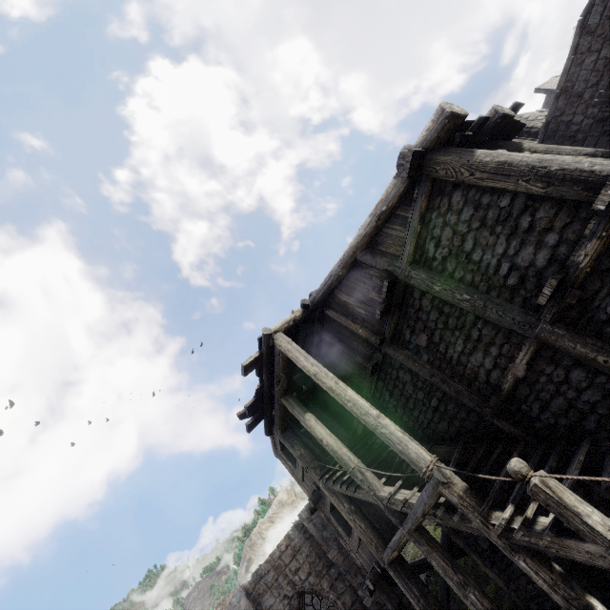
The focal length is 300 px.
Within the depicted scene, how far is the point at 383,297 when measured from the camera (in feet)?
24.6

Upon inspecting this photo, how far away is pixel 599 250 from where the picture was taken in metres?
4.45

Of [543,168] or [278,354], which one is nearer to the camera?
[543,168]

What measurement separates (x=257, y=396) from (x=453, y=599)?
14088 millimetres

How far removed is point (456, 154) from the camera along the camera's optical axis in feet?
17.9

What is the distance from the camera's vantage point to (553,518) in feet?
14.3

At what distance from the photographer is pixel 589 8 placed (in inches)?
475

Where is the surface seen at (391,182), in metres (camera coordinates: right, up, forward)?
(1.89, 2.68, 6.68)

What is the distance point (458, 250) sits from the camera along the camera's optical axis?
611 cm

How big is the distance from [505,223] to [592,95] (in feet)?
47.1

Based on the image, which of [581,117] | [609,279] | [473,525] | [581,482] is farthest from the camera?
[581,117]

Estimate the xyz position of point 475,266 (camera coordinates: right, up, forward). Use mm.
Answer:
(3327, 755, 5965)

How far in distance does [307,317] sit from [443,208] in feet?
17.9

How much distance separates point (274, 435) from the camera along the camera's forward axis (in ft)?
40.5

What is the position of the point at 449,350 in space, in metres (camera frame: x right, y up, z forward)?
(3.38, -1.06, 7.13)

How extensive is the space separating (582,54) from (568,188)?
48.1 ft

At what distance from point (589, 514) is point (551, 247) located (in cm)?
379

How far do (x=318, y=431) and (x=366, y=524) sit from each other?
10.1 feet

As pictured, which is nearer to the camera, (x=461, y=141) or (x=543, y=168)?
(x=543, y=168)

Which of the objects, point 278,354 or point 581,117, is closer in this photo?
point 278,354

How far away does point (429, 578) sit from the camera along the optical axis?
17.5 m

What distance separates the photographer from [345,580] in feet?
42.8

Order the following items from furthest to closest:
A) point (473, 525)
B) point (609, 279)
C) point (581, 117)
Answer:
point (581, 117)
point (473, 525)
point (609, 279)
